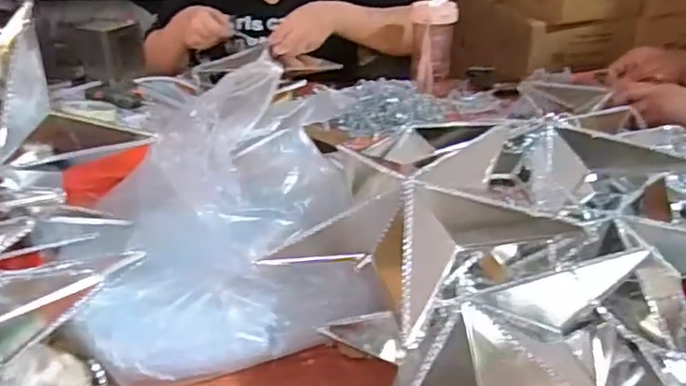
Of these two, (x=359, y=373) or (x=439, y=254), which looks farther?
(x=359, y=373)

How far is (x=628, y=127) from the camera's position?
77.6 cm

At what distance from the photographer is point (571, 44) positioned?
6.907 feet

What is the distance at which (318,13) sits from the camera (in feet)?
4.03

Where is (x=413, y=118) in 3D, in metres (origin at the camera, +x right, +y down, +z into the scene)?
(0.124, -0.131, 1.126)

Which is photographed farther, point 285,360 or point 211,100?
point 211,100

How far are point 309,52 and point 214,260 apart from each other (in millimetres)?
725

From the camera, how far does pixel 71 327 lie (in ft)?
1.75

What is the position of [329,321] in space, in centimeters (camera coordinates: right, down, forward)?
(-1.1, 11.0, 54.1)

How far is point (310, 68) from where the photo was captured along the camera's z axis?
4.038 ft

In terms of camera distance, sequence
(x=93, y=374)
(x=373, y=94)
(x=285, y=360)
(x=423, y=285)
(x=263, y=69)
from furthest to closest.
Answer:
(x=373, y=94), (x=263, y=69), (x=285, y=360), (x=93, y=374), (x=423, y=285)

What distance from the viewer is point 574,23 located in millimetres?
2038

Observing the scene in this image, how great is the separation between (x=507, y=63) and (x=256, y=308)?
196.3cm

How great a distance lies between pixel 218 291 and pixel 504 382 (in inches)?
9.71

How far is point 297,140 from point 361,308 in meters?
0.23

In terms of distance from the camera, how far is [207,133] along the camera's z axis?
0.63 meters

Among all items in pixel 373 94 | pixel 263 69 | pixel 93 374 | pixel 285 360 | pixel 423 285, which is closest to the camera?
pixel 423 285

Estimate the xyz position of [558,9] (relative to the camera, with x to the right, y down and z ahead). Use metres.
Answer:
(0.666, -0.565, 1.982)

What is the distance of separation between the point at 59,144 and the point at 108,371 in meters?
0.82

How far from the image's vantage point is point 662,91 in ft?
3.37

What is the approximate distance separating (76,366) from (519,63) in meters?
1.93

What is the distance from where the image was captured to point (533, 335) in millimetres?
497
